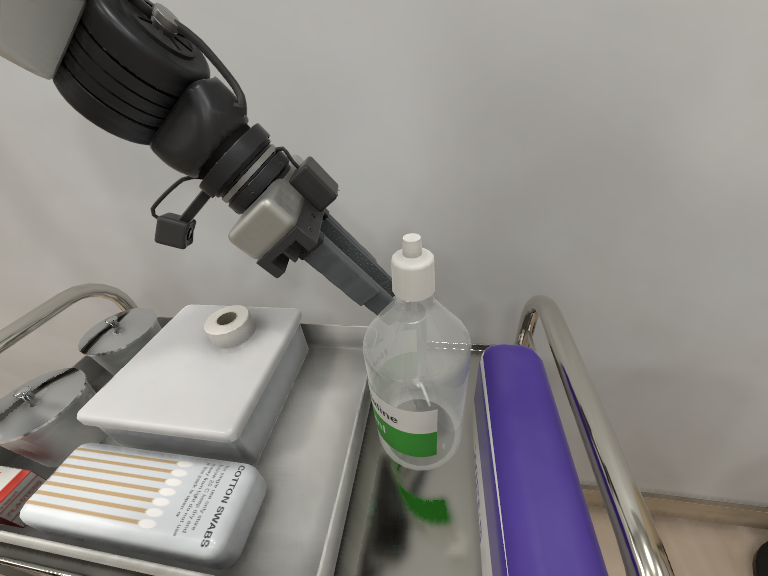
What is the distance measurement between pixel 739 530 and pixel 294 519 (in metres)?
1.160

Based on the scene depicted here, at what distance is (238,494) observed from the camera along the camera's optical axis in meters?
0.266

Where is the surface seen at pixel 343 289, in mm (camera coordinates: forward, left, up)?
(297, 38, -1)

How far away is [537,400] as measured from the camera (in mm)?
231

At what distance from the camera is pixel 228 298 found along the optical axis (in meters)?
0.602

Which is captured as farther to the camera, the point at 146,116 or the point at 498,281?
the point at 498,281

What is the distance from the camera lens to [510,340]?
55.3 centimetres

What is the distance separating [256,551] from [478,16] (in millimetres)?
535

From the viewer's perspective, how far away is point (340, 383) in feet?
1.333

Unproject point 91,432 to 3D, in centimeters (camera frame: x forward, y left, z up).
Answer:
(35.7, 33.3, -16.5)

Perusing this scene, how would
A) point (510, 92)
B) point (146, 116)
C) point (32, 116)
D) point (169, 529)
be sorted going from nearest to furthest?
point (146, 116)
point (169, 529)
point (510, 92)
point (32, 116)

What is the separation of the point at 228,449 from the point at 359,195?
1.102 ft

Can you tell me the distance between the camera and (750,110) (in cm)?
31.6

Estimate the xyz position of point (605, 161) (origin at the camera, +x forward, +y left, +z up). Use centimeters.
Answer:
(36.3, -25.7, 14.7)

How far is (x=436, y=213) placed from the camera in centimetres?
43.3

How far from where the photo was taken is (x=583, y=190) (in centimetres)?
38.6

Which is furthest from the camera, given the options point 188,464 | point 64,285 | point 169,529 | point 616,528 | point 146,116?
point 64,285

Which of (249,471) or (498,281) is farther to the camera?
(498,281)

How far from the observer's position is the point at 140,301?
649 millimetres

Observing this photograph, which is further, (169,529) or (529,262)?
(529,262)

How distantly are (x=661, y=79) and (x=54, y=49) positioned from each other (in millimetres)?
491

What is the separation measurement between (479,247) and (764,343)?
0.462 metres

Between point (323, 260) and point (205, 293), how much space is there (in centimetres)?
43.9
